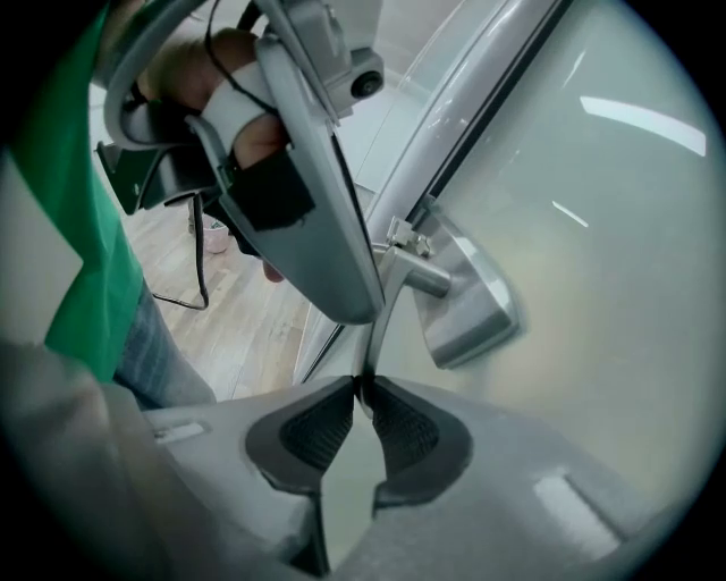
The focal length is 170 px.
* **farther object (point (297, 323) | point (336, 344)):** Point (297, 323).
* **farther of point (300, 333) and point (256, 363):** Point (300, 333).
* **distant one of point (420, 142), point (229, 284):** Point (229, 284).
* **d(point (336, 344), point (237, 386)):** 803 millimetres.
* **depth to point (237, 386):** 740 millimetres.
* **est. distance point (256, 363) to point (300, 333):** 338 millimetres.
